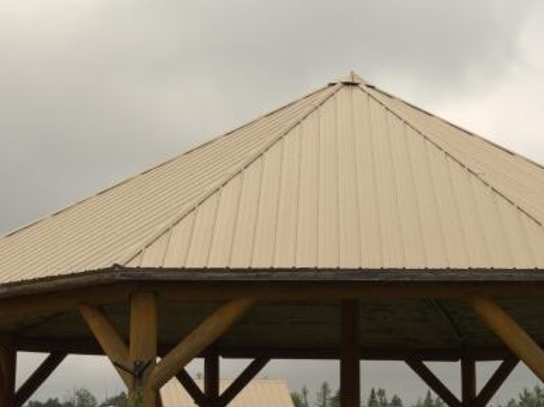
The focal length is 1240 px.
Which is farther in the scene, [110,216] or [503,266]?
[110,216]

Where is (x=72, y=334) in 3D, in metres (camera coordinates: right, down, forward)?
(-3.01, 1.98, 18.92)

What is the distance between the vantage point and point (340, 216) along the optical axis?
13.5m

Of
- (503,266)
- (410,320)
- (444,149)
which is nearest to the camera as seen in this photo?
(503,266)

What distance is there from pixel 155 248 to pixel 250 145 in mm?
3804

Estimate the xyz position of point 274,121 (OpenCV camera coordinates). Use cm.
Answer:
(3, -111, 1702)

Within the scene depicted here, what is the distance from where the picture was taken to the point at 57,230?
16.1 meters

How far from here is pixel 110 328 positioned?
503 inches

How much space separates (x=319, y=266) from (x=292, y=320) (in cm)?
706

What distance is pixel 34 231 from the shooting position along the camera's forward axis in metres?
16.6

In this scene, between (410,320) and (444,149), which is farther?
(410,320)

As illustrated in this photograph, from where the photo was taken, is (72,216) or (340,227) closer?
(340,227)

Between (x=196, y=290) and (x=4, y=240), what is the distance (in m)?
5.05

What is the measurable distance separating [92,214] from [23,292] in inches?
113

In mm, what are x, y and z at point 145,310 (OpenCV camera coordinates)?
(-1268, 1080, 12577)

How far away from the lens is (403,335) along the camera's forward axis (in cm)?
2071

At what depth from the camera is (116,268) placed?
40.0ft

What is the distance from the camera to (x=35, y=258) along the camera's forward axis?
47.3ft

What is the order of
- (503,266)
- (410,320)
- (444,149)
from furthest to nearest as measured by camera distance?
(410,320) → (444,149) → (503,266)

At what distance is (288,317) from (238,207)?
551 centimetres

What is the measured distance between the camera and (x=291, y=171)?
48.5 ft

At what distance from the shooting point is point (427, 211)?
1354 centimetres

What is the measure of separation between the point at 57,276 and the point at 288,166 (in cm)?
341
